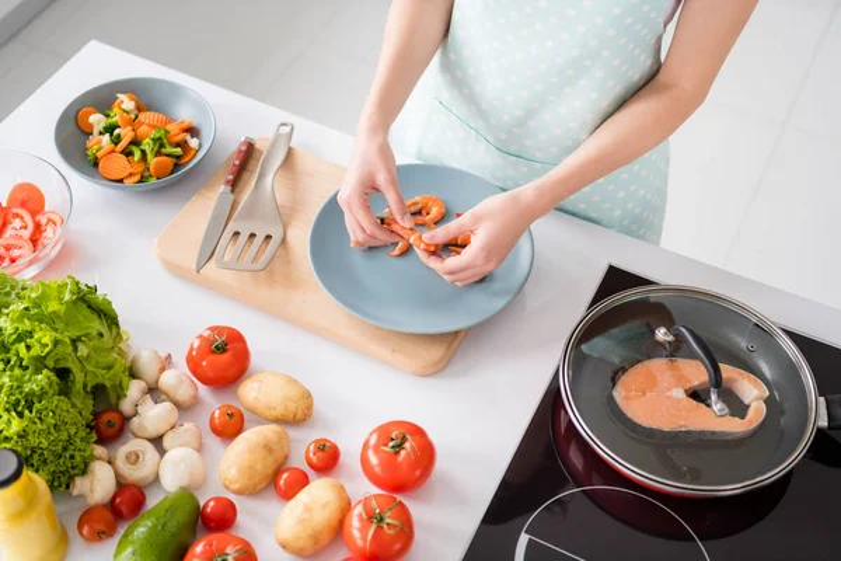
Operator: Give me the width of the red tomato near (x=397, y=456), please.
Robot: Around 0.08 meters
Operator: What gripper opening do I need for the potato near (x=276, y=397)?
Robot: Around 0.05 meters
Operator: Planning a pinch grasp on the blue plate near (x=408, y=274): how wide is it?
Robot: Around 0.26 meters
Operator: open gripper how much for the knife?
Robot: Around 0.02 meters
